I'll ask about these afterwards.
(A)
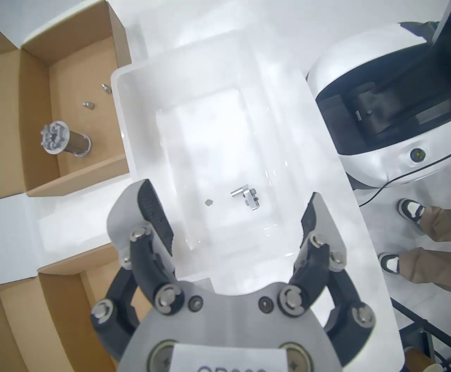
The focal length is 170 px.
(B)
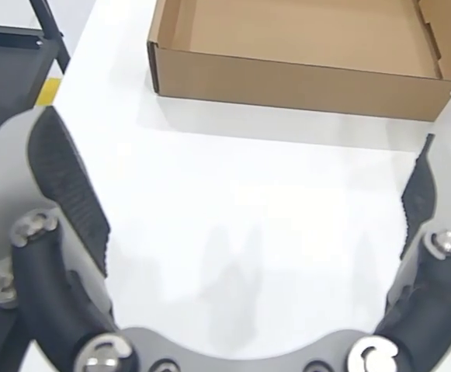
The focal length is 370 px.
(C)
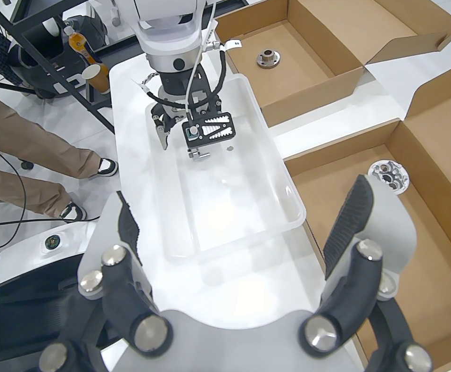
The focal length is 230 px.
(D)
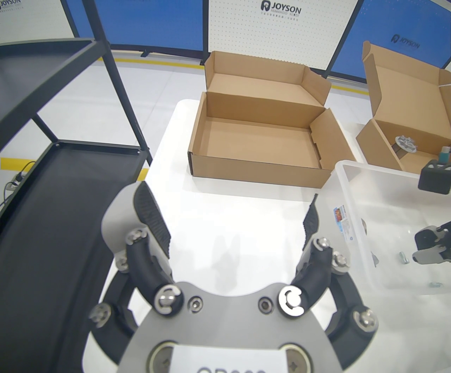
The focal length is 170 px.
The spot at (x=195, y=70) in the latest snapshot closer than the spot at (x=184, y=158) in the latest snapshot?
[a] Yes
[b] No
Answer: b
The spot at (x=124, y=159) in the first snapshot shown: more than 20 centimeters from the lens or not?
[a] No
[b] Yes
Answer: b
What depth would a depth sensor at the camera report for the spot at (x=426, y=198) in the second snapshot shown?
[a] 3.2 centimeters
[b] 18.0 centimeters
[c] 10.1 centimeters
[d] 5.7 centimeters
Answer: c
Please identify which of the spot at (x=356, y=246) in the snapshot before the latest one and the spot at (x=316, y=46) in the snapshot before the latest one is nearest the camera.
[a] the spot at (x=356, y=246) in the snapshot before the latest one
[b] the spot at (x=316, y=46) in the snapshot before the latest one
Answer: a
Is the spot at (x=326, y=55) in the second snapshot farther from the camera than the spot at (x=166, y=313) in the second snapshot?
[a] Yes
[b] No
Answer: a
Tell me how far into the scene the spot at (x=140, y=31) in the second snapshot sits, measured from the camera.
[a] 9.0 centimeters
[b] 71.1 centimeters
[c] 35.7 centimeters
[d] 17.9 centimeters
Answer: c
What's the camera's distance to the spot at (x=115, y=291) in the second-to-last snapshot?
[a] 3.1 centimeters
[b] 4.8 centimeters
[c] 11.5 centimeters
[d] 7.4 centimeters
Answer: d
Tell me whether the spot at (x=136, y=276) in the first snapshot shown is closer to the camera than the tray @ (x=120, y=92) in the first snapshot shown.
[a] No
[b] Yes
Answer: b
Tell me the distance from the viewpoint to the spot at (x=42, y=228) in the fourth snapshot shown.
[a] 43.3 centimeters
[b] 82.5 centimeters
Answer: a
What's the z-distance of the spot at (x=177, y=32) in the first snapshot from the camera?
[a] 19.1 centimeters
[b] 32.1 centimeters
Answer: b
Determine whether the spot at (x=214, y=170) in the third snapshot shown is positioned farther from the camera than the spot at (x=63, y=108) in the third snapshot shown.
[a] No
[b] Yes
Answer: a
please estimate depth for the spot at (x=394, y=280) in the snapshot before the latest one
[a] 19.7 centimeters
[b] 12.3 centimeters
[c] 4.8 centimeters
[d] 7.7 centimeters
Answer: d
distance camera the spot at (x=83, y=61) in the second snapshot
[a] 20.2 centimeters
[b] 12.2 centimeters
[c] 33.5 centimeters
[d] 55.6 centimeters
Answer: c
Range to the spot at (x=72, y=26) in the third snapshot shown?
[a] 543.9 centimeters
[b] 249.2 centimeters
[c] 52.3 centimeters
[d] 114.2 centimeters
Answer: d
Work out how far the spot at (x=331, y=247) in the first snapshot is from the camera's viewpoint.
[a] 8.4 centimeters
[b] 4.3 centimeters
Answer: a
